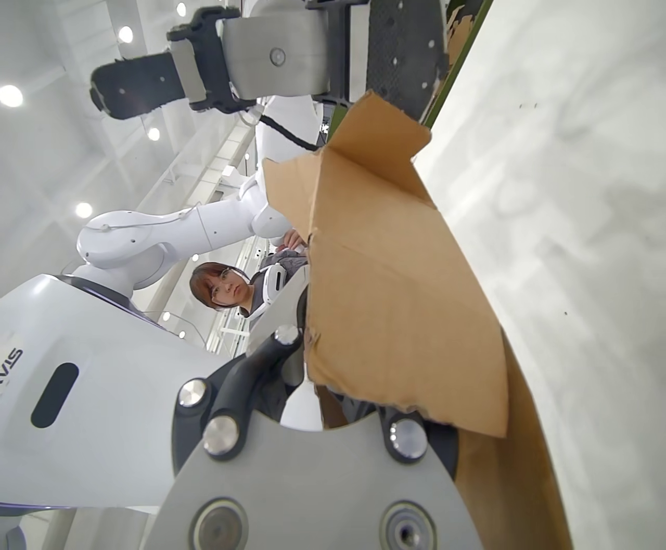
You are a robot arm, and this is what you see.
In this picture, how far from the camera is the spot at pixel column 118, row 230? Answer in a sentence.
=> Seen from the camera, the spot at pixel column 118, row 230 lies at a depth of 39.4 centimetres.
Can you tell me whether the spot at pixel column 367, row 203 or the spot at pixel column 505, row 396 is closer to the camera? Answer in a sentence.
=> Between the spot at pixel column 367, row 203 and the spot at pixel column 505, row 396, the one more in the foreground is the spot at pixel column 505, row 396.
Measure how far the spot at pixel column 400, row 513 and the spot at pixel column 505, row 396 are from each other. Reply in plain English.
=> Straight-line distance, the spot at pixel column 400, row 513 to the spot at pixel column 505, row 396: 5.6 centimetres.
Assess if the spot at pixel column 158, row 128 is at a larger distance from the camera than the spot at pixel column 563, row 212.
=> yes
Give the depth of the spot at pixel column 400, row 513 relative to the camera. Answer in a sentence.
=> The distance from the camera to the spot at pixel column 400, row 513 is 4.4 centimetres.
